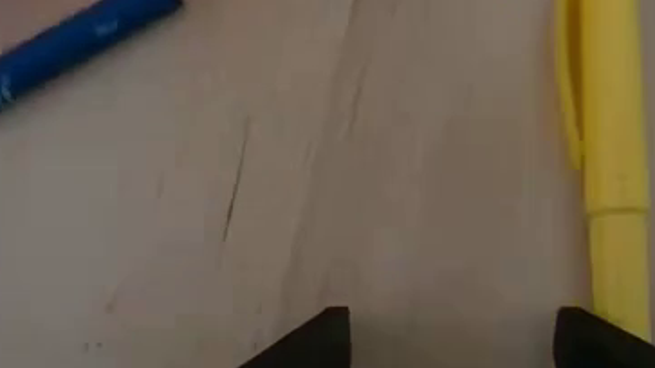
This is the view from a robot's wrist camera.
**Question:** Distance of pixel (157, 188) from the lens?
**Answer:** 123 millimeters

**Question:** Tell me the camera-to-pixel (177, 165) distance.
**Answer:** 123 millimeters

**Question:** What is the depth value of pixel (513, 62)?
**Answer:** 118 millimeters

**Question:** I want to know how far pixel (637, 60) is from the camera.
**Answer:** 110 millimeters

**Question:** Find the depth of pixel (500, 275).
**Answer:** 108 millimeters

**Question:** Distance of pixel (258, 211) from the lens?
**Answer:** 118 millimeters

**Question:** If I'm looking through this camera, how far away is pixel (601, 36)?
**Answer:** 110 millimeters

